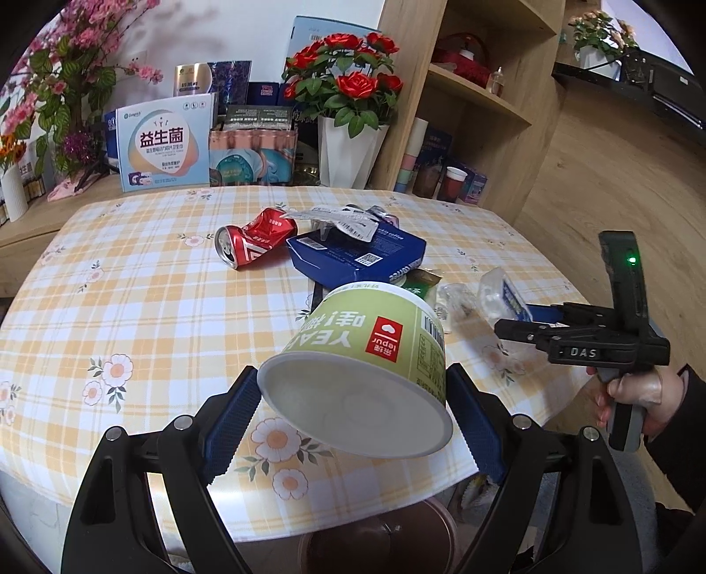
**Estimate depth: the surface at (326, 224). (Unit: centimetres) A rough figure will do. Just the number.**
29

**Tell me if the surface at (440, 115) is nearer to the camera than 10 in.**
No

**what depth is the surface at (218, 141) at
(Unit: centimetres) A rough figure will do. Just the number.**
47

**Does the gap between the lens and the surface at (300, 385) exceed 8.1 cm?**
Yes

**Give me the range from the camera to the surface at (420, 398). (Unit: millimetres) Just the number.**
88

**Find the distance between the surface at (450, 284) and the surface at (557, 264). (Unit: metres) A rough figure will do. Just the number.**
0.59

